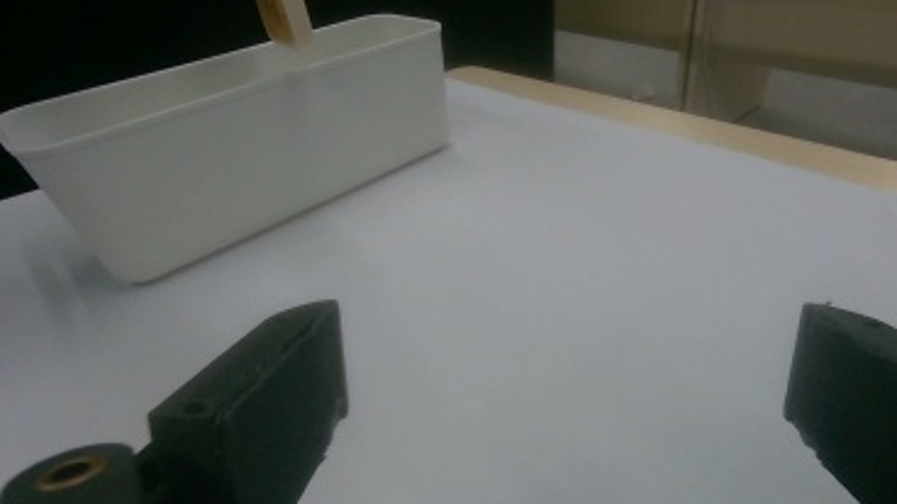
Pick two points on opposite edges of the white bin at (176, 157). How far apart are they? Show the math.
Real span: about 25.2 cm
Opposite edges: (55, 201), (441, 100)
Span in the image = sqrt((441 - 55)^2 + (201 - 100)^2) = 399 px
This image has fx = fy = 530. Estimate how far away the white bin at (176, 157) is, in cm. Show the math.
Depth = focal length * real span / span in the image = 530 * 25.2 / 399 = 33.5 cm
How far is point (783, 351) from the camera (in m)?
0.25
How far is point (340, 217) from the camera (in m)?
0.37
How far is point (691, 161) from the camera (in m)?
0.40
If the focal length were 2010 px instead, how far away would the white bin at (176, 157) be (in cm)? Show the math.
Depth = focal length * real span / span in the image = 2010 * 25.2 / 399 = 126.9 cm
